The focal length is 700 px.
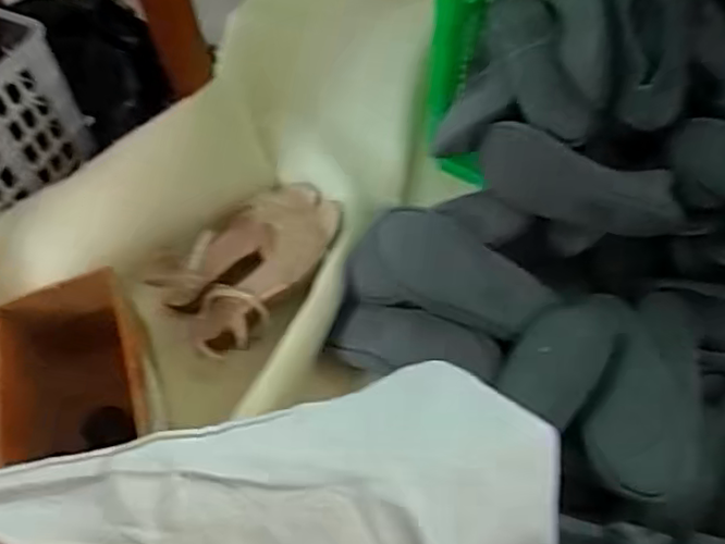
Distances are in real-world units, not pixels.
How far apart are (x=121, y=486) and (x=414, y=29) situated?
0.893 meters

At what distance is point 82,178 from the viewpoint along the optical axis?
901 mm

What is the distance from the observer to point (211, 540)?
362 millimetres

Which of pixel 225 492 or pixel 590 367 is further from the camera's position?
pixel 590 367

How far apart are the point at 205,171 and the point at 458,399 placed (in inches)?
23.75

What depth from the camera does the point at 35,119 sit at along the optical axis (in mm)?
938

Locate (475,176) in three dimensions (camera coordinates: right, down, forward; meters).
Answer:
(0.168, -0.142, 1.041)

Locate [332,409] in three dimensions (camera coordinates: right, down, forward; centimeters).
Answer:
(-1.9, 8.5, 43.1)

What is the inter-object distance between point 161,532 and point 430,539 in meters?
0.141

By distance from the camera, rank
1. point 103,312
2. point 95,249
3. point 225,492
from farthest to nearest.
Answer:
point 95,249, point 103,312, point 225,492

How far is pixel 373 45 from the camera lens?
110.6 centimetres

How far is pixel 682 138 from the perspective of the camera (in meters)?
0.782

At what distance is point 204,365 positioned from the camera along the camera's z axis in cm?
88.9

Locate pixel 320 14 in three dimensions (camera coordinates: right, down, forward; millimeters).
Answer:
(-65, -399, 1081)

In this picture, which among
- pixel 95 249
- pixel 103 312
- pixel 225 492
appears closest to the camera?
pixel 225 492

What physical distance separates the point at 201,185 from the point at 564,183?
464 mm

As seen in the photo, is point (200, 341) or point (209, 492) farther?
point (200, 341)

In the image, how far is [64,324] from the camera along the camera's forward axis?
2.661 feet

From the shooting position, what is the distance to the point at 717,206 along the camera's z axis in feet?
2.666

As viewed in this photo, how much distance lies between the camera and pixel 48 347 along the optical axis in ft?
2.689

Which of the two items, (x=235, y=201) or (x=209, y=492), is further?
(x=235, y=201)

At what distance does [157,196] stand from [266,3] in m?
0.359

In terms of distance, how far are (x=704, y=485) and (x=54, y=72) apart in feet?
3.138
